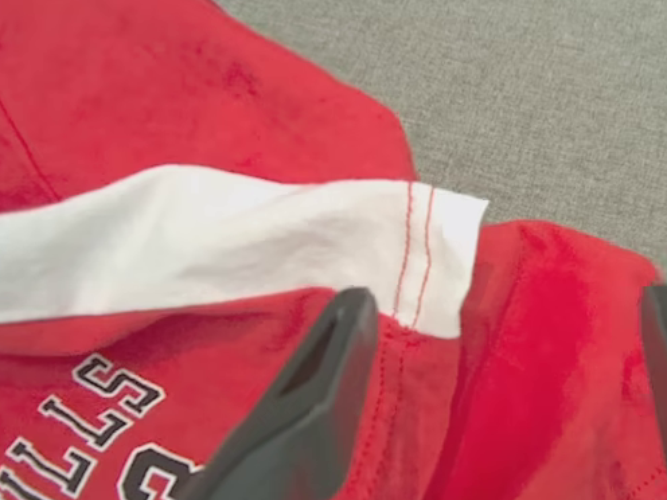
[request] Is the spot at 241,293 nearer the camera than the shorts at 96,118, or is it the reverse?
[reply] The nearer one is the spot at 241,293.
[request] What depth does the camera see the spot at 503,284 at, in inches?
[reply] About 7.0in.
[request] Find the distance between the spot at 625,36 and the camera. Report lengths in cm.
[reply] I'd say 24.7cm.
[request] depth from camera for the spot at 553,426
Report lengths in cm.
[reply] 16.0cm from the camera.
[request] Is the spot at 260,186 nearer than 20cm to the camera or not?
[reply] Yes.
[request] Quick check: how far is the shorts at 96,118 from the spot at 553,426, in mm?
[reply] It comes to 143mm.
